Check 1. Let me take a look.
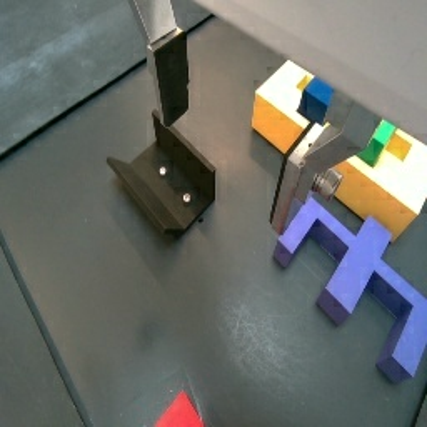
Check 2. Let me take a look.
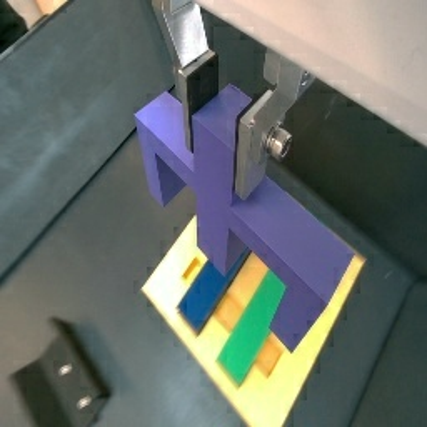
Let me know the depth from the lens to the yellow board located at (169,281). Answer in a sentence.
The camera sees the yellow board located at (169,281) at a depth of 38.8 centimetres.
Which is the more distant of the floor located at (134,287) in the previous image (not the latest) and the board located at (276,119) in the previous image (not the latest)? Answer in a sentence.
Of the floor located at (134,287) in the previous image (not the latest) and the board located at (276,119) in the previous image (not the latest), the one farther from the camera is the board.
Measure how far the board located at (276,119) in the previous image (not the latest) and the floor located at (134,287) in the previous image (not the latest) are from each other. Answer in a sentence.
The board located at (276,119) in the previous image (not the latest) and the floor located at (134,287) in the previous image (not the latest) sit about 25.8 centimetres from each other.
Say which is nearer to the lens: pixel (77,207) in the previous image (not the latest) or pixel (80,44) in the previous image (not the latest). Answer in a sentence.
Of pixel (77,207) in the previous image (not the latest) and pixel (80,44) in the previous image (not the latest), the camera is closer to pixel (77,207) in the previous image (not the latest).
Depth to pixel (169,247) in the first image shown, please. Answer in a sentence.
Measured from the camera, pixel (169,247) in the first image shown is 32.9 centimetres away.
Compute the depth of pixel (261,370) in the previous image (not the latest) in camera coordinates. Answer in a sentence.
As far as I can tell, pixel (261,370) in the previous image (not the latest) is 26.8 centimetres from the camera.
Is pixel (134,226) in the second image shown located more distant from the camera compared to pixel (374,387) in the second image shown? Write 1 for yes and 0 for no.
1
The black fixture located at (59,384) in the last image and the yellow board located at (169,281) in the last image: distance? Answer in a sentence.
Measured in 3D, the distance from the black fixture located at (59,384) in the last image to the yellow board located at (169,281) in the last image is 21.3 centimetres.
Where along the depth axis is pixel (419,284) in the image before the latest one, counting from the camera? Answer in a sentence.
The distance from the camera to pixel (419,284) in the image before the latest one is 30.8 centimetres.
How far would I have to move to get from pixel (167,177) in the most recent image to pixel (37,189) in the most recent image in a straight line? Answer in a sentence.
The distance from pixel (167,177) in the most recent image to pixel (37,189) in the most recent image is 38.5 centimetres.
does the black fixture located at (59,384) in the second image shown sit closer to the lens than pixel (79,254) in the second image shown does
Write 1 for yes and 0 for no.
1
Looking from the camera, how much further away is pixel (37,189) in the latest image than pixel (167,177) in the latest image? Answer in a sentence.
Pixel (37,189) in the latest image is farther from the camera than pixel (167,177) in the latest image by 25.9 centimetres.
